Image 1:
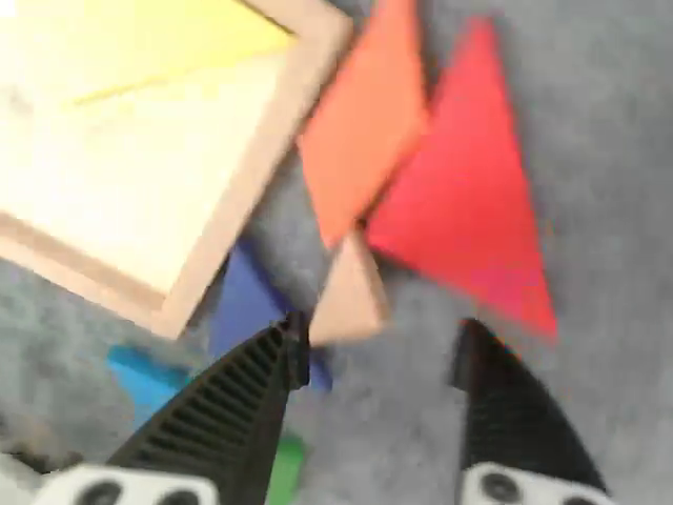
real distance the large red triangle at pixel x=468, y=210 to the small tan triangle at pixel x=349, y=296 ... 4.6cm
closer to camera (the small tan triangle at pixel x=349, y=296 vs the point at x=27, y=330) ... the small tan triangle at pixel x=349, y=296
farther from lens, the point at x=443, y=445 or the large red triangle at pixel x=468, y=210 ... the point at x=443, y=445
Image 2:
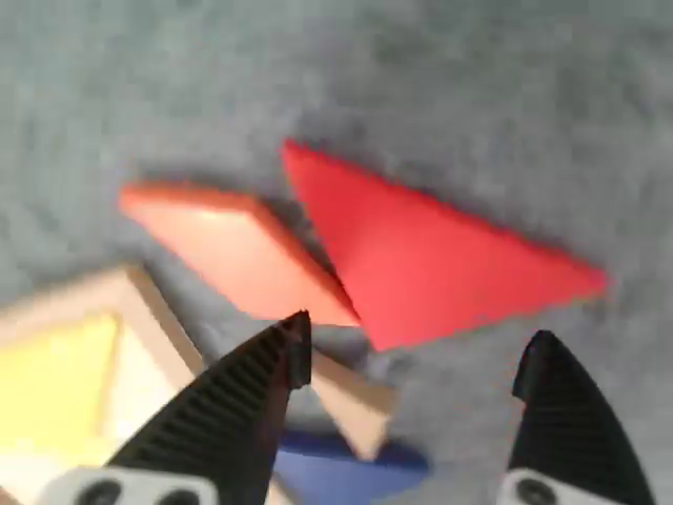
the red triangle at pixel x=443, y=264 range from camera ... 12.9cm
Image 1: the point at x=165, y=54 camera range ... 12.7cm
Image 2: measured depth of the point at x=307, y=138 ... 12.3cm
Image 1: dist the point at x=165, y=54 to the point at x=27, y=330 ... 12.8cm
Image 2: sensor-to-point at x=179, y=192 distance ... 12.9cm
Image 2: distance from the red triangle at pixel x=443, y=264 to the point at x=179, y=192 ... 7.4cm
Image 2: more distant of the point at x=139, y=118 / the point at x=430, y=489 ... the point at x=430, y=489
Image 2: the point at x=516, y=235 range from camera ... 13.0cm
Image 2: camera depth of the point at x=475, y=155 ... 12.2cm
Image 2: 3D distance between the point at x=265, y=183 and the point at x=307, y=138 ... 1.7cm
